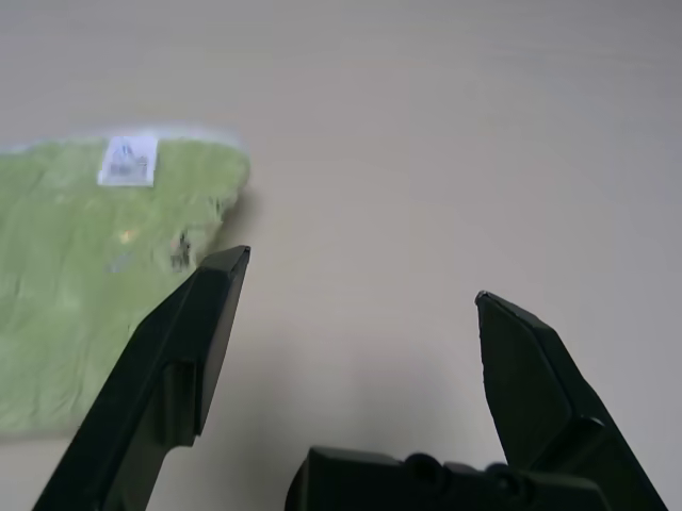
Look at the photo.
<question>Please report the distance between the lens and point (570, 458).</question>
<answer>8 cm</answer>
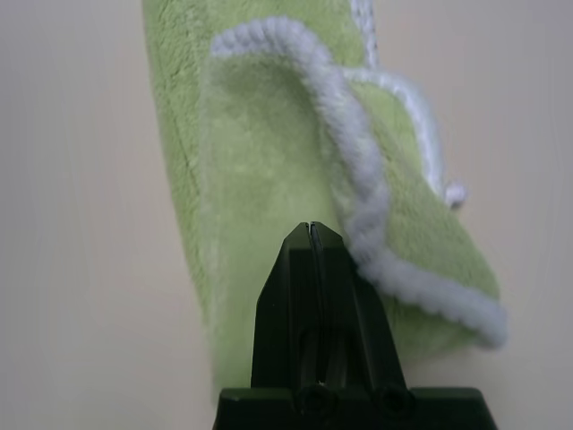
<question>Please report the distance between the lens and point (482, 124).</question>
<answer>16 cm</answer>
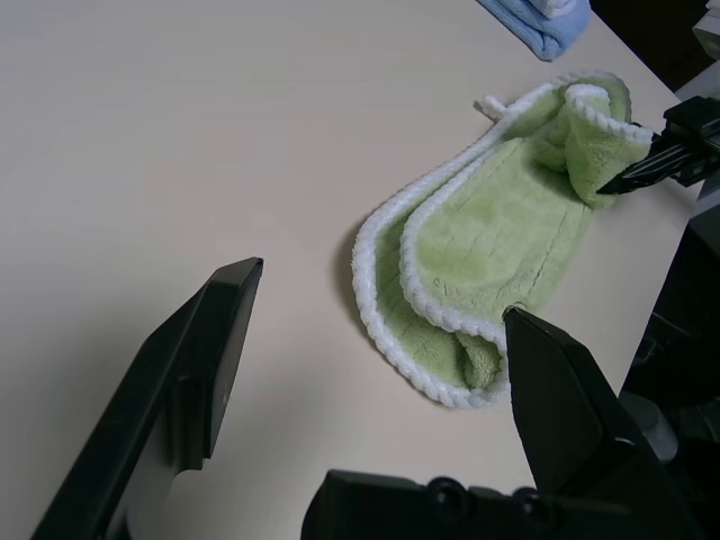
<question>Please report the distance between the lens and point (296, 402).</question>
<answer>20 cm</answer>
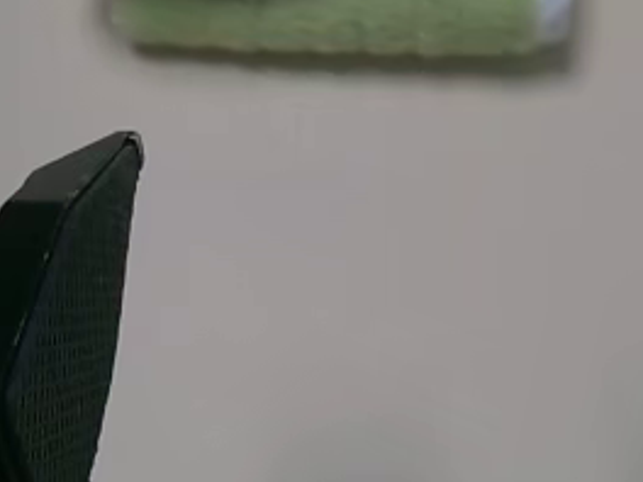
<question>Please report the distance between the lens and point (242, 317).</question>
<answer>25 cm</answer>
